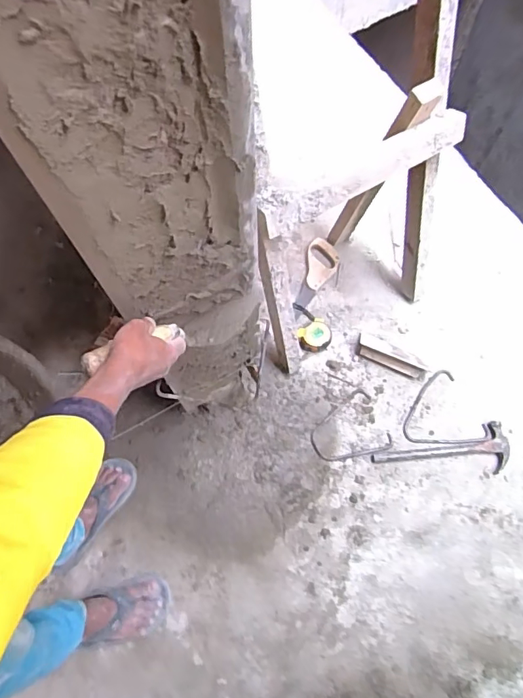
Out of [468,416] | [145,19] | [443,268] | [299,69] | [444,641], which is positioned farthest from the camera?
[299,69]

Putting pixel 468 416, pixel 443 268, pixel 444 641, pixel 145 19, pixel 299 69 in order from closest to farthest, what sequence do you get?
pixel 145 19 → pixel 444 641 → pixel 468 416 → pixel 443 268 → pixel 299 69

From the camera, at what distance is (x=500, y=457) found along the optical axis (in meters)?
1.147

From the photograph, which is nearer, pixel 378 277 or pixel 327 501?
pixel 327 501

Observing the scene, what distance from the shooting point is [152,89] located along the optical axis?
36.9 cm

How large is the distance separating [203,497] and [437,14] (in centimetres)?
104.6

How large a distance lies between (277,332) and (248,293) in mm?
394

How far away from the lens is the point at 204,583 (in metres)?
1.064

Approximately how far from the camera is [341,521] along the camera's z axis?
1.110m

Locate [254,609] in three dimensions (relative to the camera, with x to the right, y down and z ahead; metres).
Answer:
(-0.015, 0.562, 1.046)

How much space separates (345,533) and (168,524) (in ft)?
1.318

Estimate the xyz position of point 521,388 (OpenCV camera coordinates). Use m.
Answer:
(0.657, 0.100, 1.226)

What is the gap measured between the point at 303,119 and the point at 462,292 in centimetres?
83.1

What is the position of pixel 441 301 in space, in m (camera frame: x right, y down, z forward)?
(0.480, -0.127, 1.295)

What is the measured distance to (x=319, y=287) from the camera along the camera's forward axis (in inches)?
51.30

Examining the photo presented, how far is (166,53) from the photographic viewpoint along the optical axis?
13.70 inches

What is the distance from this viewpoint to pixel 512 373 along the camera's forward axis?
1239 millimetres

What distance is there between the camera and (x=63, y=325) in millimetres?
1287

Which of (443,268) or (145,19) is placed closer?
(145,19)

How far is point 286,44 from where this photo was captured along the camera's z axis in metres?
1.662

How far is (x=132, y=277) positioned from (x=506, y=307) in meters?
1.119

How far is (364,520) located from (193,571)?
40.1cm

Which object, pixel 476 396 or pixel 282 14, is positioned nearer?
pixel 476 396
